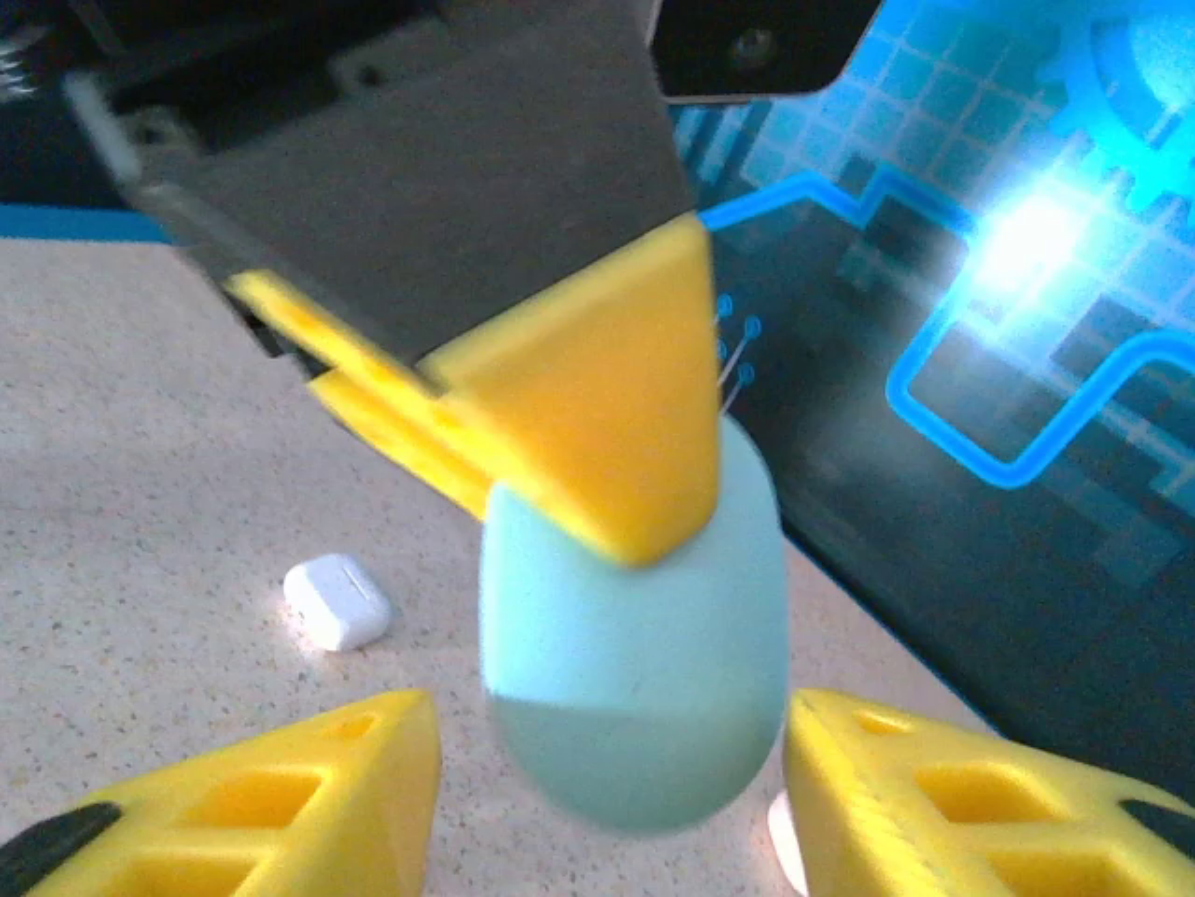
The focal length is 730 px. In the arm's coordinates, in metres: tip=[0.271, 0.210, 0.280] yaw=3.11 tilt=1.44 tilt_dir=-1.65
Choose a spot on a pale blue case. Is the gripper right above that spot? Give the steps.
Pale blue case: pixel (632, 636)
Where the gripper would land: (611, 727)
Gap right in the picture ≈ -0.003 m
Gap up in the picture ≈ 0.003 m
Picture right, in the arm's axes = (cos(yaw), sin(yaw)) = (cos(3.11), sin(3.11)) = (-1.000, 0.032)
Picture up, in the arm's axes = (-sin(yaw), cos(yaw)) = (-0.032, -1.000)
Move = gap right · picture right + gap up · picture up = -0.003 · (-1.000, 0.032) + 0.003 · (-0.032, -1.000) = (0.003, -0.003) m
Goal = tip + move = (0.271, 0.210) + (0.003, -0.003) = (0.274, 0.207) m
Length of the move = √(0.003² + (-0.003)²) = 0.004 m
Lined up (within 0.02 m)? 0.004 < 0.02, so yes
